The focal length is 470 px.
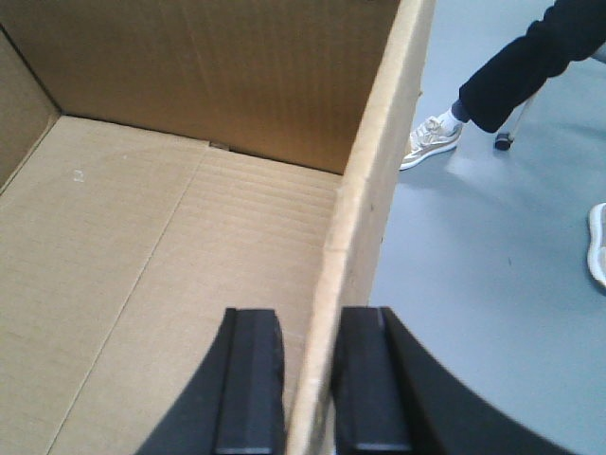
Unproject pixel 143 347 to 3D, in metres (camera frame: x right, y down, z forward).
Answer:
(-0.097, 0.083, 0.289)

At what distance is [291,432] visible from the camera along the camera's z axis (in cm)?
8.7

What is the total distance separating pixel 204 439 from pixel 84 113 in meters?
0.379

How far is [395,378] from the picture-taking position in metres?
0.087

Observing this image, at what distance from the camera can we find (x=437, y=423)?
68 mm

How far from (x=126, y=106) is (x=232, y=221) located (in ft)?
0.430

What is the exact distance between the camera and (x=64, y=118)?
401 millimetres

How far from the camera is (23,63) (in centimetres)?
35.3

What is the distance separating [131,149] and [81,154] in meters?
0.040

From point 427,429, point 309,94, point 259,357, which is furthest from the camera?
point 309,94

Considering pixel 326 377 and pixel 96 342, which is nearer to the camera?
pixel 326 377

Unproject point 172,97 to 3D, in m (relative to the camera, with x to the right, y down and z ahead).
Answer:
(-0.093, -0.083, 0.338)

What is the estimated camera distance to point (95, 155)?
37.6 cm

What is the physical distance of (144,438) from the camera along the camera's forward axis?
11.03 inches

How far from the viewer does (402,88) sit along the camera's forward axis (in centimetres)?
14.7

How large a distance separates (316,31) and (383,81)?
131 mm

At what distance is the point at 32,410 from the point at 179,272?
11.4 centimetres

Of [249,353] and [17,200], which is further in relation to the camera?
[17,200]

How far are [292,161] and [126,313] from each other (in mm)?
152

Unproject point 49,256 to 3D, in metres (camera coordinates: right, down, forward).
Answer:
(-0.174, 0.030, 0.326)

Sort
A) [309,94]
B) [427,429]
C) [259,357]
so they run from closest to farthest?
[427,429]
[259,357]
[309,94]

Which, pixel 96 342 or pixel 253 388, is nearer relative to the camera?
pixel 253 388

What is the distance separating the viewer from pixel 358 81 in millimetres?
271
